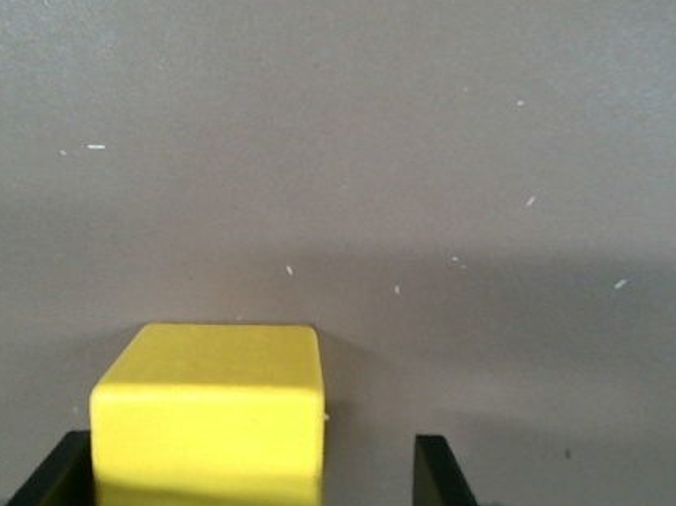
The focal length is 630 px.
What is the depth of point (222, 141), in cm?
17.1
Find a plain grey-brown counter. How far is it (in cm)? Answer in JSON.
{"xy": [299, 84], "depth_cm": 16.9}
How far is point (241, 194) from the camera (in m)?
0.173
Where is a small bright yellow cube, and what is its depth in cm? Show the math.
Location: (207, 463)
Endpoints: (92, 460), (324, 460)
Span in pixels = 324 − 92 = 232 px
Actual span ≈ 4.9 cm
Depth = focal length × actual span ÷ span in pixels = 630 × 4.9 ÷ 232 = 13.3 cm
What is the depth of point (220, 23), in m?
0.167
